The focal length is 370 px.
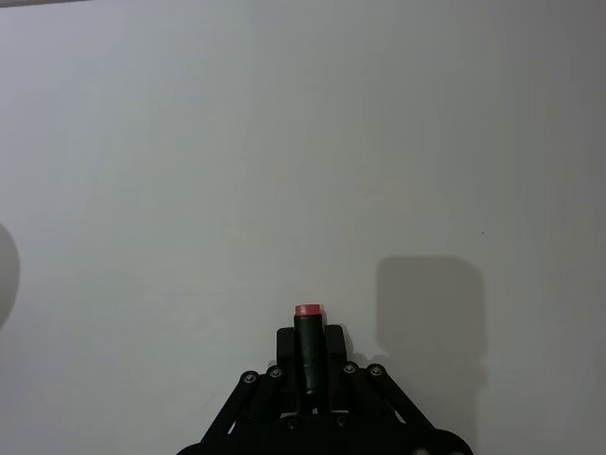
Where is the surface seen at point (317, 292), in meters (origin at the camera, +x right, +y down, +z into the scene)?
(0.008, 0.034, 0.194)

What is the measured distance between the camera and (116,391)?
184 mm

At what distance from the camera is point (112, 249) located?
0.663 feet

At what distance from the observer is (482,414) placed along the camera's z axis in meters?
0.179

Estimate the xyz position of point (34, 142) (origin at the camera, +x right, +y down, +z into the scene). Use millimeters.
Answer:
(-158, -51, 219)

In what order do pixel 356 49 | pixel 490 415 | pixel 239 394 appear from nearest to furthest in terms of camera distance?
pixel 239 394, pixel 490 415, pixel 356 49

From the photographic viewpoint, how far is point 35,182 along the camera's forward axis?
0.212 meters

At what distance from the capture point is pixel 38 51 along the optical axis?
0.779 feet

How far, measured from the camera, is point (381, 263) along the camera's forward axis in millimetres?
197

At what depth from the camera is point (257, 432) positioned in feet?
0.367

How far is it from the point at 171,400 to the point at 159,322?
0.126 ft

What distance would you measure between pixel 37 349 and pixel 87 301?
0.108ft

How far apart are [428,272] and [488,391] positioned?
63mm

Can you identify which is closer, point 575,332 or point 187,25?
point 575,332

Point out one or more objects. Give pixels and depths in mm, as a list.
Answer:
- pen (308, 334): 173 mm

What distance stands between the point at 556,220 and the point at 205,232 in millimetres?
191

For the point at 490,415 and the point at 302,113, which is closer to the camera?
the point at 490,415

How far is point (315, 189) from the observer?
208mm
